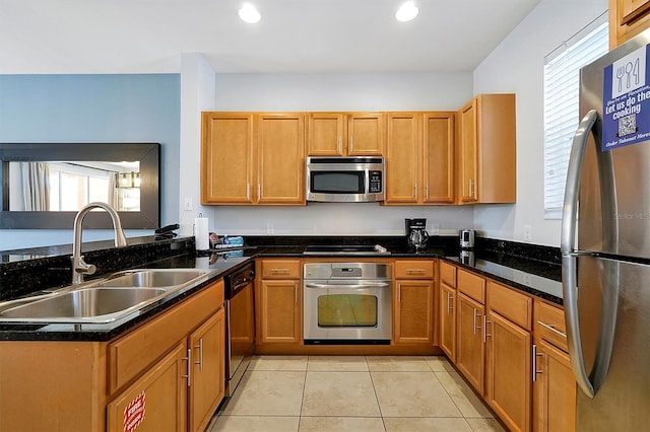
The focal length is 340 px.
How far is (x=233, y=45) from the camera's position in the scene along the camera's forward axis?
9.93 ft

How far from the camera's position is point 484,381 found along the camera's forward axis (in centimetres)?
209

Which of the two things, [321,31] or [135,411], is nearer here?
[135,411]

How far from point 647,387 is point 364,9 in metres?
2.63

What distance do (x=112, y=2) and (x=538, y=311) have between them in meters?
3.37

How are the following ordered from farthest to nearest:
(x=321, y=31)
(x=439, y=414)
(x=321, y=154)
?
(x=321, y=154)
(x=321, y=31)
(x=439, y=414)

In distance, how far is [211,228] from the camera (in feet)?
11.8

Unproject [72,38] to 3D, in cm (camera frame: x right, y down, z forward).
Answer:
(-222, -157, 296)

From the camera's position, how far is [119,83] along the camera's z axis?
12.1 ft

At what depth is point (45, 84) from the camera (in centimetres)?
372

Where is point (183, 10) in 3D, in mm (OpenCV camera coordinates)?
(-1067, -1548, 2527)

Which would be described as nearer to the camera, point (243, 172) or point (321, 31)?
point (321, 31)

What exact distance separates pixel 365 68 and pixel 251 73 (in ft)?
3.97

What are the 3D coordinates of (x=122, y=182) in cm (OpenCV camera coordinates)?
(-221, -37, 366)

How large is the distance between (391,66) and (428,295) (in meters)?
2.31

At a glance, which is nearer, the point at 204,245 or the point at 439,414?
the point at 439,414

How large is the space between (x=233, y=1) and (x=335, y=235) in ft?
7.47

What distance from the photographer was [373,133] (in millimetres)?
3318

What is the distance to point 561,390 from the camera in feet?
4.66

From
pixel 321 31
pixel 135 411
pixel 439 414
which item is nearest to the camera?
pixel 135 411

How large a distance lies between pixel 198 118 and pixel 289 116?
88 cm

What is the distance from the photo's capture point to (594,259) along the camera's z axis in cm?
98

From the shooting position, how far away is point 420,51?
3143 millimetres
